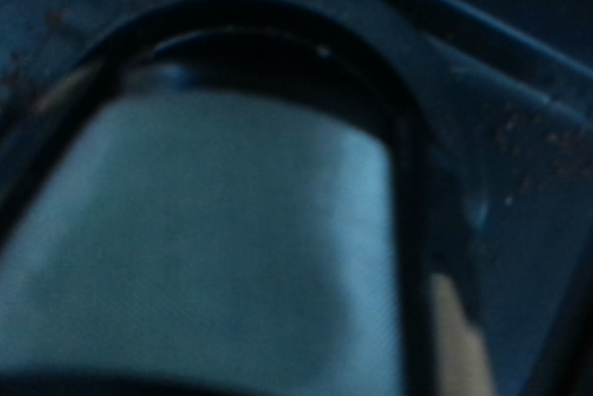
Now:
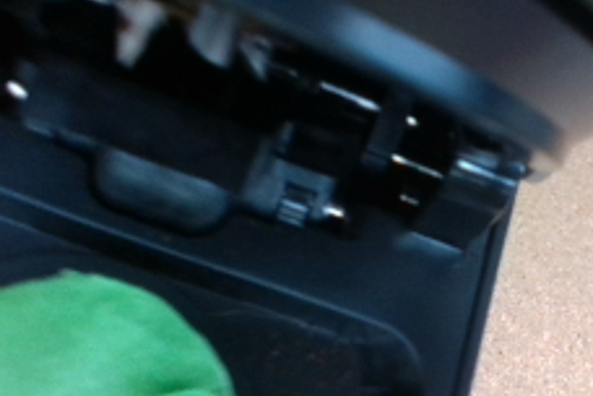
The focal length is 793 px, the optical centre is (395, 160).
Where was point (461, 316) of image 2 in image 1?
out of view
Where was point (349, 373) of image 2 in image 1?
out of view
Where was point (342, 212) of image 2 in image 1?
out of view
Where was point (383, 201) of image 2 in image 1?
out of view
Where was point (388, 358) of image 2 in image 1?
out of view
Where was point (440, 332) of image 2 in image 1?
out of view
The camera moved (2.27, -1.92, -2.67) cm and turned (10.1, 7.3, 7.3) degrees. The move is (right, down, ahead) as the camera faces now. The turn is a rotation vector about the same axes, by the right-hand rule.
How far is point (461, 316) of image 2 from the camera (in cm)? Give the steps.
Same point in image 1: out of view, so can't triangulate
Depth ~ 13.7 cm
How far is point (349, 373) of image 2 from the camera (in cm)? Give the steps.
Same point in image 1: out of view, so can't triangulate
Depth ~ 13.8 cm
